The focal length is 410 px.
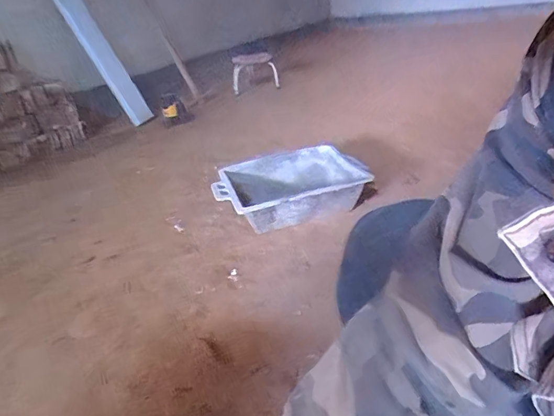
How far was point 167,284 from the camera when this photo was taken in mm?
1121

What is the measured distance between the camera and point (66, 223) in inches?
62.88

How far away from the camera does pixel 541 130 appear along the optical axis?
22.7cm

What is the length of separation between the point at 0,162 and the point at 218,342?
2.021m

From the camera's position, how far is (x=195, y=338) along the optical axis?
915mm

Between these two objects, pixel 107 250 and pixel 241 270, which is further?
pixel 107 250

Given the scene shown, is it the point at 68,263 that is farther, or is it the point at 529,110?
the point at 68,263

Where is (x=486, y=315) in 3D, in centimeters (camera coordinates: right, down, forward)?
(12.9, 6.6, 25.2)

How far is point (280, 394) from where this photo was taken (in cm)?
77.3

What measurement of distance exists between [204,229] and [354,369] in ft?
3.700

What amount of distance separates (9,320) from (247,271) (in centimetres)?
62.3

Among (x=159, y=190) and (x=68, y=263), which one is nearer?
(x=68, y=263)

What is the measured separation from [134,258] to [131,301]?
0.661ft

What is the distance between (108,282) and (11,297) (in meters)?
0.291

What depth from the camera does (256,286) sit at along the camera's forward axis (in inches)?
42.57

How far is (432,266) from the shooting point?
29.0 cm

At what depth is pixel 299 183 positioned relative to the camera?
1.659 metres

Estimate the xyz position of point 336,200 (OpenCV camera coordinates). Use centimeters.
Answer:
(19.8, -2.5, 134.9)

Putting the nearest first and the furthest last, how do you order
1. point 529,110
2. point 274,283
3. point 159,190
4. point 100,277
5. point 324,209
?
point 529,110 < point 274,283 < point 100,277 < point 324,209 < point 159,190

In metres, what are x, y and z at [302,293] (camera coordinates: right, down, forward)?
(0.065, 0.213, 1.026)

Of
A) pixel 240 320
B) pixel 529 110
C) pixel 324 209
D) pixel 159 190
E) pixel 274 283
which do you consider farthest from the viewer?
pixel 159 190

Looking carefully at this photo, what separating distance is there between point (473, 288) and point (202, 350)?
0.733 metres

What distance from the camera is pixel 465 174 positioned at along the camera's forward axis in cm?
29.2
